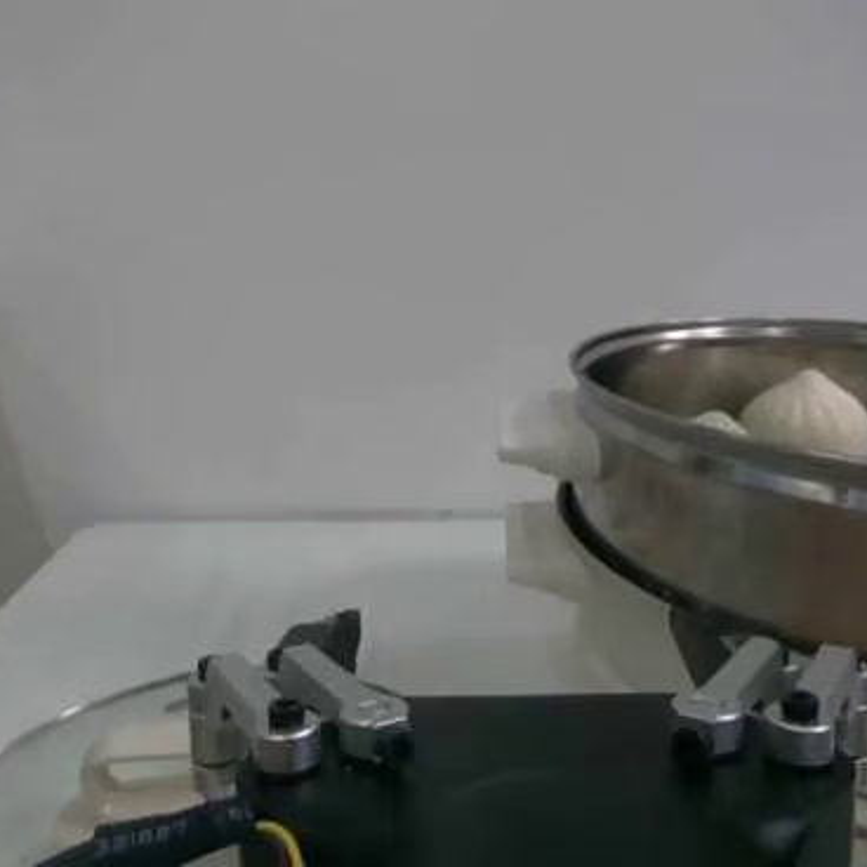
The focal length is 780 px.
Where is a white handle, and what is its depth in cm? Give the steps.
Position in the image: (547, 444)
Edge pixels: (503, 434), (594, 434)
Size in the image = 594 − 503 = 91 px
Actual size ≈ 4.1 cm
Distance from the camera = focal length × actual size / size in the image = 780 × 4.1 / 91 = 35.1 cm
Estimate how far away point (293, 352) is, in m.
0.673
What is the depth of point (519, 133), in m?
0.628
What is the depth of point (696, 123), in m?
0.632
